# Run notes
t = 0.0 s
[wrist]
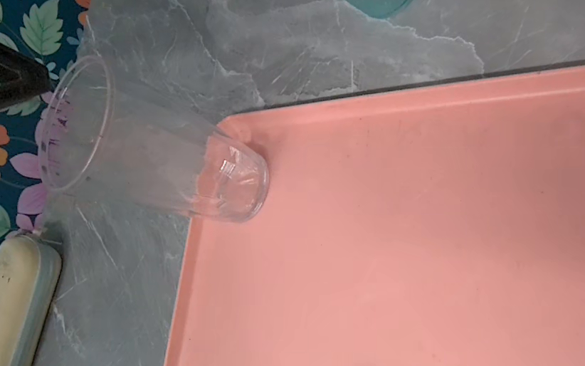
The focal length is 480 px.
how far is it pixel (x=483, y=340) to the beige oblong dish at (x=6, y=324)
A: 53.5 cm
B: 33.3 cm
A

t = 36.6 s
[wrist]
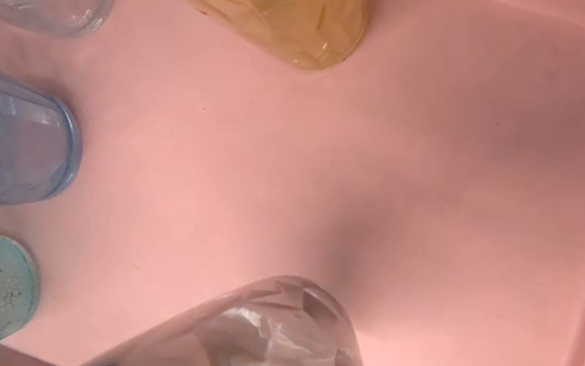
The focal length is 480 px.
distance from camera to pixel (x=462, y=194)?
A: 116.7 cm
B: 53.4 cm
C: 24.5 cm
C

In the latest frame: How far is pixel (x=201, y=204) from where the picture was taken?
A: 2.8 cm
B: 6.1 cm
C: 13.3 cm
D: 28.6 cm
D

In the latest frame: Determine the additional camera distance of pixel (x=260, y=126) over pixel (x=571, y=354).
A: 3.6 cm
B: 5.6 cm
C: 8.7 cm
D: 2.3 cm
B

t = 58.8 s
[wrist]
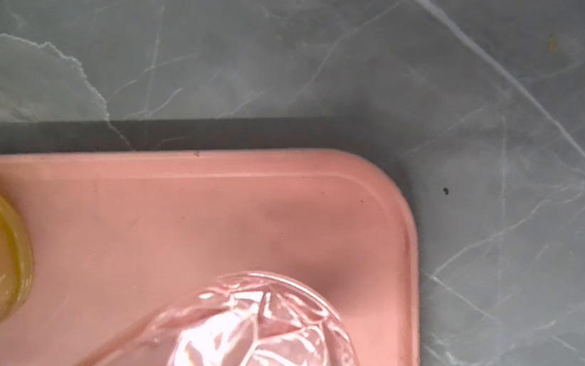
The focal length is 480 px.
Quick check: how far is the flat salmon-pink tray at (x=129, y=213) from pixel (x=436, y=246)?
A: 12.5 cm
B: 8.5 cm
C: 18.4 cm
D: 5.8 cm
A

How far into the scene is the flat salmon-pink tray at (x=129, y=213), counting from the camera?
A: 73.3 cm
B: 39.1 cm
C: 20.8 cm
C

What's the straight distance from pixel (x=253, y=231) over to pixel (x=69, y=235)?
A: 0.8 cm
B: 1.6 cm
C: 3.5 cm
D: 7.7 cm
D

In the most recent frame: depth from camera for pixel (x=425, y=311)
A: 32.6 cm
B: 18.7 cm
B

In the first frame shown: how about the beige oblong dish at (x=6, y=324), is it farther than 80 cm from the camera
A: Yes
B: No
B

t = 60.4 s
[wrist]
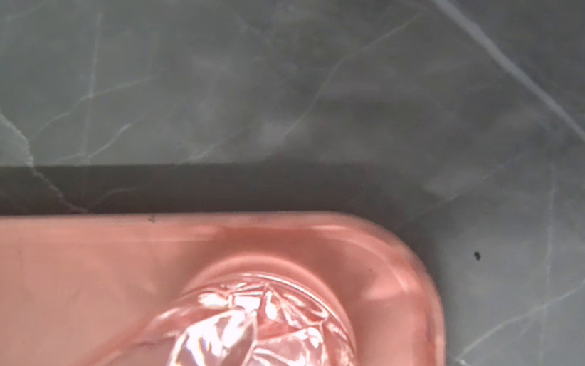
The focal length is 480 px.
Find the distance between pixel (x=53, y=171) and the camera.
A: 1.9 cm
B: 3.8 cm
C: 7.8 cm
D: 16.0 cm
D

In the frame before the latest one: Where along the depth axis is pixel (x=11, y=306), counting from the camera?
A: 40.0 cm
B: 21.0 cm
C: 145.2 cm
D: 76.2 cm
B

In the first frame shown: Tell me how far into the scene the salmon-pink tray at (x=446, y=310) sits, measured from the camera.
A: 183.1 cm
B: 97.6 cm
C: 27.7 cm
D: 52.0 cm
C

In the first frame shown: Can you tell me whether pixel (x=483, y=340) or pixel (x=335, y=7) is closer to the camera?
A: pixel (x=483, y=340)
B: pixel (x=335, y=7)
A

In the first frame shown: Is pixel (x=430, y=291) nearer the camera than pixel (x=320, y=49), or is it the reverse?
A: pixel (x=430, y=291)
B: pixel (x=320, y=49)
A

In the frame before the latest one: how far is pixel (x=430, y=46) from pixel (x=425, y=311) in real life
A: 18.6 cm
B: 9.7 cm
B

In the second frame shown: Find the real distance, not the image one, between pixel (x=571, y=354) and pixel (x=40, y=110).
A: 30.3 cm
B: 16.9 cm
A

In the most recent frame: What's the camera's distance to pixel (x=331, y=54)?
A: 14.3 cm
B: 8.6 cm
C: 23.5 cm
A

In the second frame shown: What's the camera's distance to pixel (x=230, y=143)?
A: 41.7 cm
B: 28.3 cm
B

